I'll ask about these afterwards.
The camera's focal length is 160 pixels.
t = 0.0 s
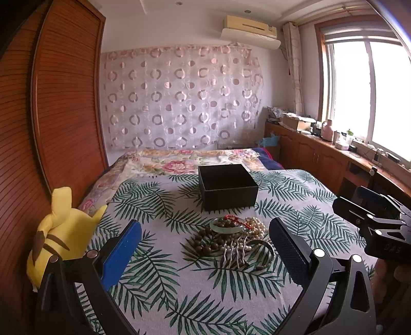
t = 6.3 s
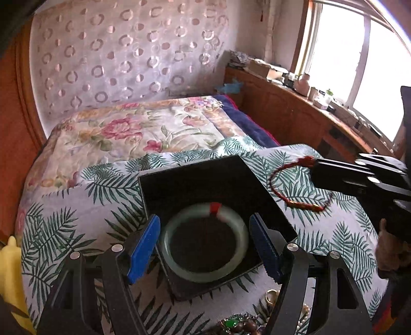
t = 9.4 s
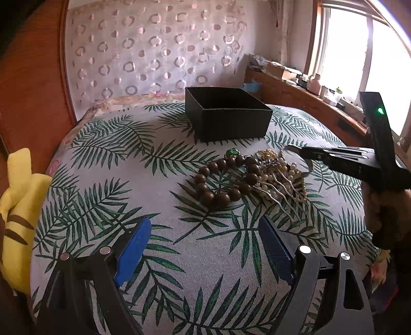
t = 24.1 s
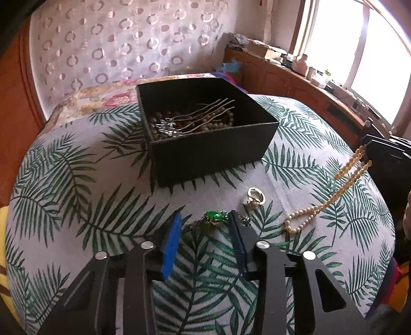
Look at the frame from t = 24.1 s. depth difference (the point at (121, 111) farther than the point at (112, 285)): 7 inches
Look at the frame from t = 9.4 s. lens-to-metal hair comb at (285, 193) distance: 7 inches
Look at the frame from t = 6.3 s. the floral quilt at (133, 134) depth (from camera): 31 inches
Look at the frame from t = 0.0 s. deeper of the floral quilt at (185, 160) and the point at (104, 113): The point at (104, 113)
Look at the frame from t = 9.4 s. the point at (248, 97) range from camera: 12 inches
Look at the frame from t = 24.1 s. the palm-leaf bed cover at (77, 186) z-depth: 5 inches
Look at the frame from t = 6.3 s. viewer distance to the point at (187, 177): 7 inches
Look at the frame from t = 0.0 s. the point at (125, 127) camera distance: 77 inches
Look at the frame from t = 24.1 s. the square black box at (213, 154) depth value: 5 inches
